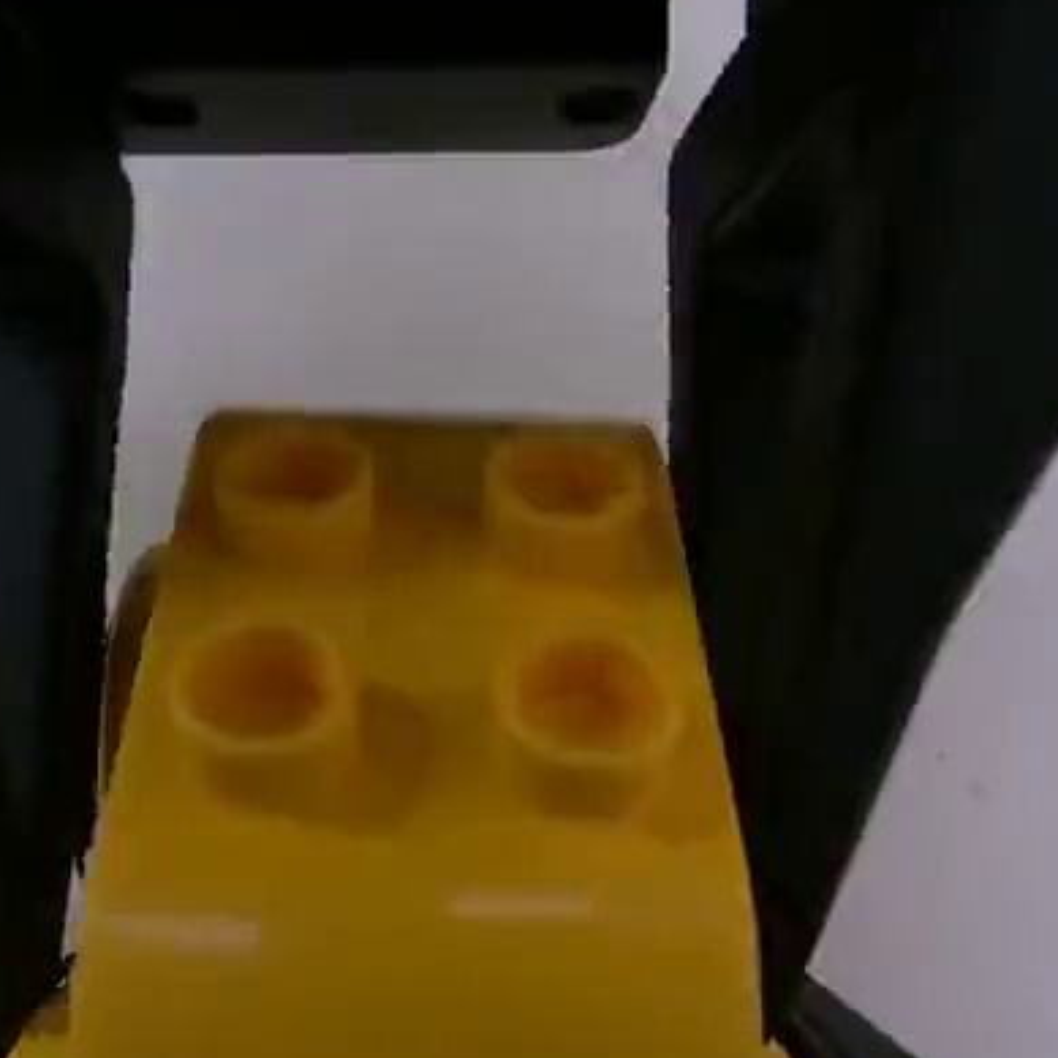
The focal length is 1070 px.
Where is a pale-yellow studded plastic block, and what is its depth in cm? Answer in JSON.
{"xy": [412, 991], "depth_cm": 5.3}
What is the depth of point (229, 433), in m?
0.073
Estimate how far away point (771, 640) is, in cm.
6.5
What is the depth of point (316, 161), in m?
0.224
